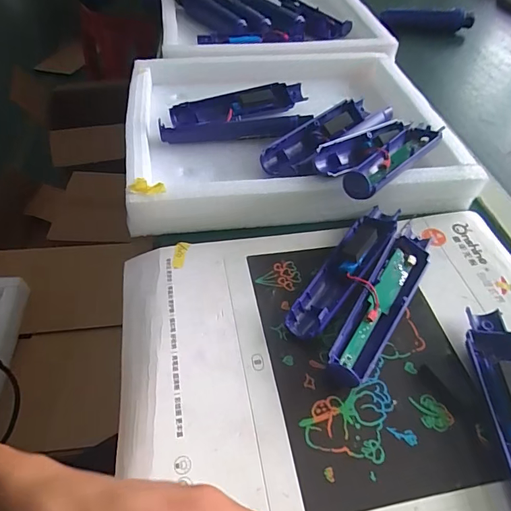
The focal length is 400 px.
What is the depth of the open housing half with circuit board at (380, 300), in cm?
33.7
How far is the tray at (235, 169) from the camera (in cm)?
48.1
